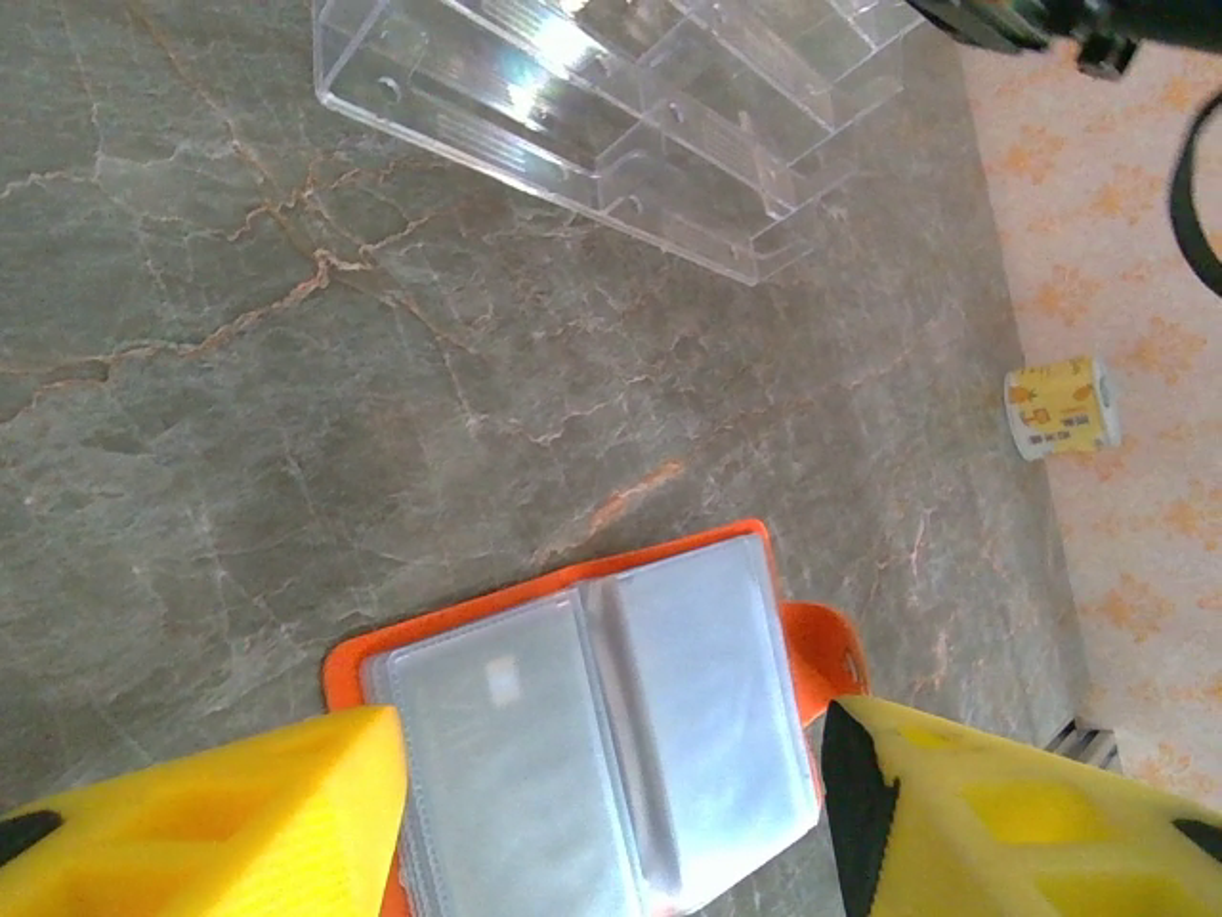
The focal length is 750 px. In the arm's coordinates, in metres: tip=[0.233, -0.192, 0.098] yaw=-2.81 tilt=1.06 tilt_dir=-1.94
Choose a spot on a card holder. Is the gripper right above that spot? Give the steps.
Card holder: at (669, 707)
Where the gripper would land: (285, 718)
Offset right in the picture ≈ 0.103 m
Offset up in the picture ≈ -0.001 m
Picture right, in the arm's axes = (cos(yaw), sin(yaw)) = (cos(-2.81), sin(-2.81)) = (-0.946, -0.326)
Picture up, in the arm's axes = (-sin(yaw), cos(yaw)) = (0.326, -0.946)
Move = offset right × picture right + offset up × picture up = 0.103 × (-0.946, -0.326) + (-0.001) × (0.326, -0.946) = (-0.098, -0.033) m
Goal = tip + move = (0.233, -0.192) + (-0.098, -0.033) = (0.135, -0.225) m
Distance to move = √((-0.098)² + (-0.033)²) = 0.103 m
Lined up (within 0.02 m)? 0.103 ≥ 0.02, so no
